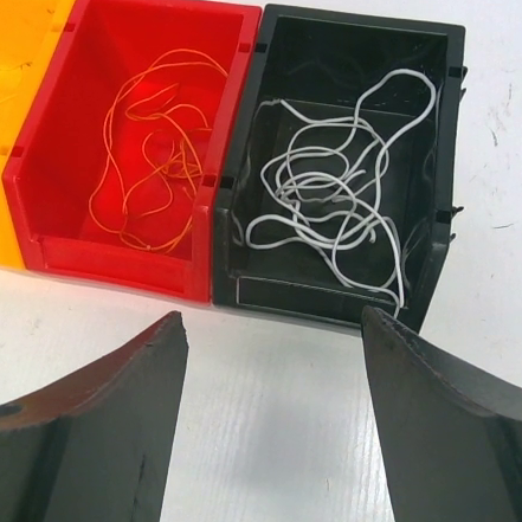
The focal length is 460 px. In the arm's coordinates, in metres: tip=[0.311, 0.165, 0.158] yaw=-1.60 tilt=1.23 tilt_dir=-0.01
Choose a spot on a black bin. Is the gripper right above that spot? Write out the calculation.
Black bin: pixel (289, 296)
Going straight down, the gripper lands at: (293, 373)
Gap right in the picture ~ 0.001 m
Gap up in the picture ~ 0.037 m
Picture right, in the arm's axes = (cos(yaw), sin(yaw)) = (cos(-1.60), sin(-1.60)) = (-0.029, -1.000)
Picture up, in the arm's axes = (-sin(yaw), cos(yaw)) = (1.000, -0.029)
Move = gap right * picture right + gap up * picture up = 0.001 * (-0.029, -1.000) + 0.037 * (1.000, -0.029) = (0.037, -0.002) m
Goal = tip + move = (0.311, 0.165) + (0.037, -0.002) = (0.348, 0.163) m
Length of the move = sqrt(0.037**2 + (-0.002)**2) = 0.037 m
Lined up (within 0.02 m)? 0.037 >= 0.02, so no
